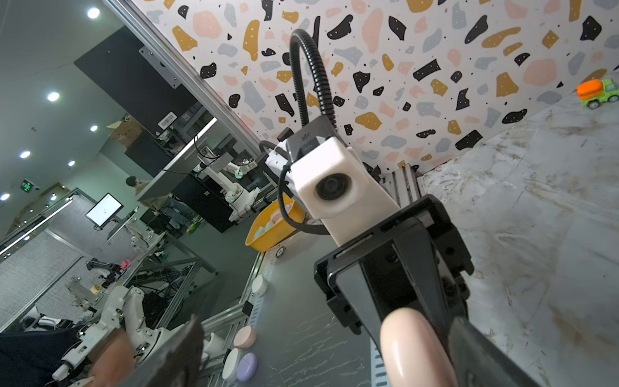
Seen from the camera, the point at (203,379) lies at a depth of 0.683 m.
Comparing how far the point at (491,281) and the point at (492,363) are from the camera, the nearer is the point at (492,363).
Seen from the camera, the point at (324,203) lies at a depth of 0.143 m.
